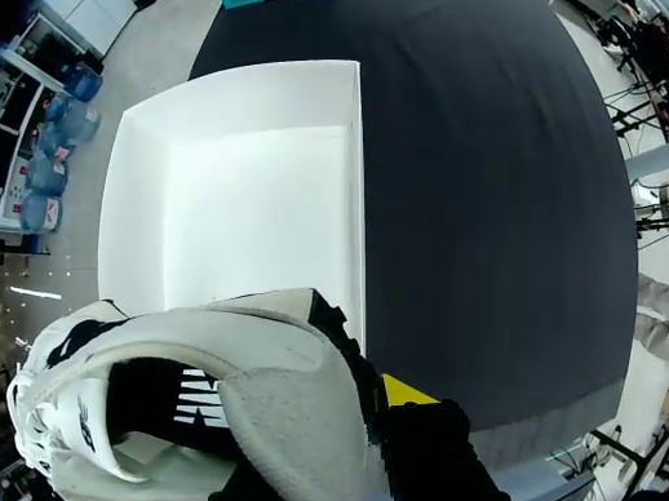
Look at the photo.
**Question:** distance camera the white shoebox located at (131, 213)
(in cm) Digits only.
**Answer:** 30.1

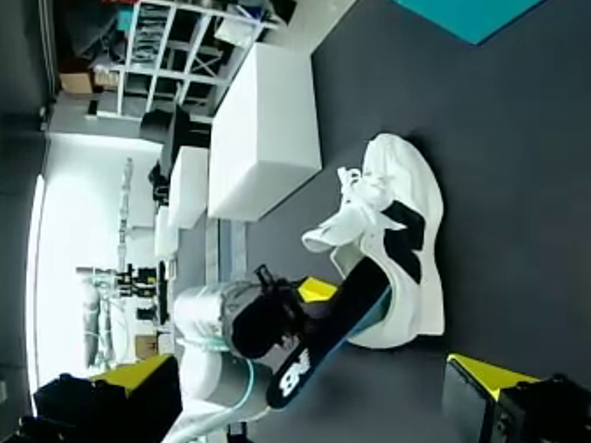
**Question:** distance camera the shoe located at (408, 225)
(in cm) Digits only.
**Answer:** 43.7

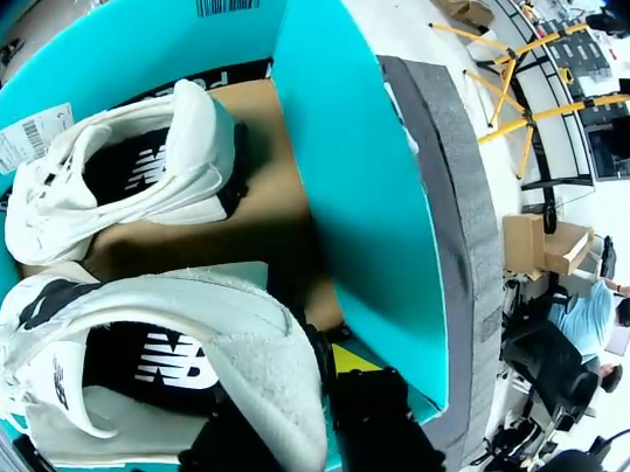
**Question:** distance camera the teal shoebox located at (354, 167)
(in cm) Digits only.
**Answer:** 12.8

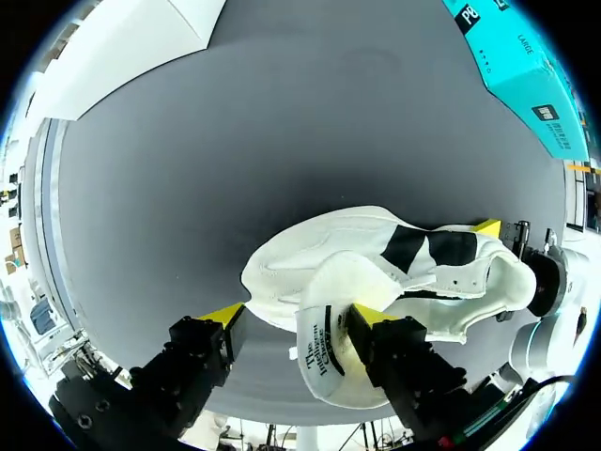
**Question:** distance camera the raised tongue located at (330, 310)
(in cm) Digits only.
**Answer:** 10.2

